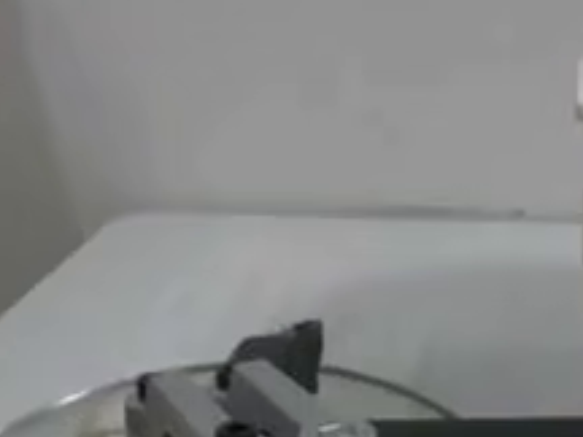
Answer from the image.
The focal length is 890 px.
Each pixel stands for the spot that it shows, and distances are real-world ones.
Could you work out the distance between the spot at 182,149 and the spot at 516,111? 11.1 inches
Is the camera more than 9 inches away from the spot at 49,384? yes
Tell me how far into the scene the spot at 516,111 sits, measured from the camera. 26.9 inches
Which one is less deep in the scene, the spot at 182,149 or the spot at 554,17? the spot at 554,17
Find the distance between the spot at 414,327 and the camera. 22.2 inches
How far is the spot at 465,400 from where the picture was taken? 19.0 inches
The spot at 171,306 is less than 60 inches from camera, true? yes
